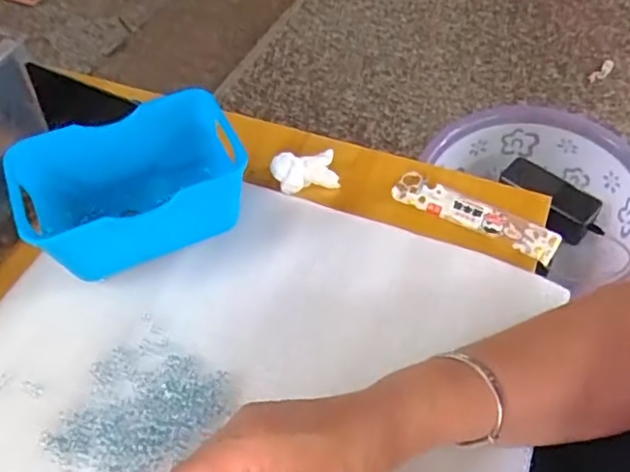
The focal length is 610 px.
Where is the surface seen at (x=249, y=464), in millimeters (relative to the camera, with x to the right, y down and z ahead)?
(-31, 109, 295)

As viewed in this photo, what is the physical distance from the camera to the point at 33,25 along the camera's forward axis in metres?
1.48

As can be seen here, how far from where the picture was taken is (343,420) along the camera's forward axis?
308 mm

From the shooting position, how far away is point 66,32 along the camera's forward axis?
1.47 m

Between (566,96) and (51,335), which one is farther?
(566,96)

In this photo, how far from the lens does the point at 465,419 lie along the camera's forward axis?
12.92 inches

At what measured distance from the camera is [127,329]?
0.43m

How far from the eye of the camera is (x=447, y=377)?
1.116 ft

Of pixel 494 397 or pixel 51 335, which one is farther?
pixel 51 335

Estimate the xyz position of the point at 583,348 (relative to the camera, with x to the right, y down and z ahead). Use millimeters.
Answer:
(155, 65, 346)

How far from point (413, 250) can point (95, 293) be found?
0.23 m

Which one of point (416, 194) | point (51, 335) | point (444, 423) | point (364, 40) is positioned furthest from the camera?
point (364, 40)

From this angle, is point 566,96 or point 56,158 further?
point 566,96

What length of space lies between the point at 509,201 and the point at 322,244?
0.17 metres

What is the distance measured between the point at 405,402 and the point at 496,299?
0.14 meters

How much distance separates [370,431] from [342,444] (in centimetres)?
1.6

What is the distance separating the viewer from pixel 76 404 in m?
0.40

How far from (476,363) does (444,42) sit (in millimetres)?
1129

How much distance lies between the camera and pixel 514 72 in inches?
50.48

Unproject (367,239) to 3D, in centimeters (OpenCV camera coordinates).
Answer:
(3.9, 0.3, 45.8)

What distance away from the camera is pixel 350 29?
55.04 inches

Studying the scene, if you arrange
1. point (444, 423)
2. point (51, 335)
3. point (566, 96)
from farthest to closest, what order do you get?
point (566, 96) → point (51, 335) → point (444, 423)

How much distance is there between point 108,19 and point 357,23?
0.62m
